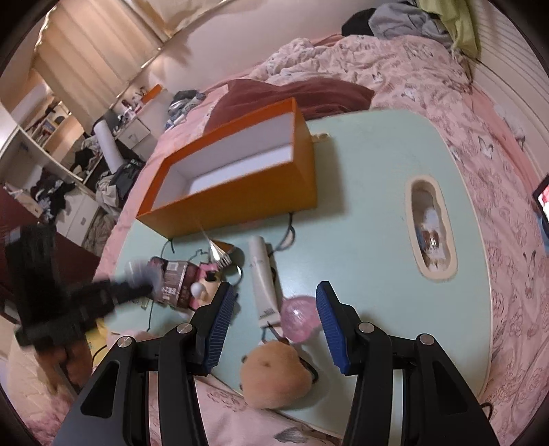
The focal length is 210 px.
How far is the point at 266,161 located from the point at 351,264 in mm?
190

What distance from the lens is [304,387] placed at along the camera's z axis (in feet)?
0.399

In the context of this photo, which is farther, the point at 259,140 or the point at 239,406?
the point at 259,140

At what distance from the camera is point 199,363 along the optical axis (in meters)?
0.061

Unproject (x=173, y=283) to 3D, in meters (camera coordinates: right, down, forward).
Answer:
(-0.122, 0.060, 0.227)

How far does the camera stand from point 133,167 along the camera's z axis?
4.741 feet

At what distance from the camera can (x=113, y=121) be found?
1.359 m

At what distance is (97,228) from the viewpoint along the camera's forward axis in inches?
57.60

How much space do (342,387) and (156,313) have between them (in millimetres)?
255

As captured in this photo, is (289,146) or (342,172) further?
(289,146)

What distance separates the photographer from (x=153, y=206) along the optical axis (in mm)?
300

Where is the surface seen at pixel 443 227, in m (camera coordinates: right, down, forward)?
(0.152, -0.006, 0.147)

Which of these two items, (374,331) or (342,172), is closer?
(374,331)

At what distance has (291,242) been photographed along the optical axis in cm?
21.3

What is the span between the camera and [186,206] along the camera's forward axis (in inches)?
8.83

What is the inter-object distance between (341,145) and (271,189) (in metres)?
0.124

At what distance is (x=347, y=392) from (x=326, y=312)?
96mm

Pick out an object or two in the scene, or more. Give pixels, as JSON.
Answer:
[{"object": "rumpled pink floral quilt", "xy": [395, 69]}]
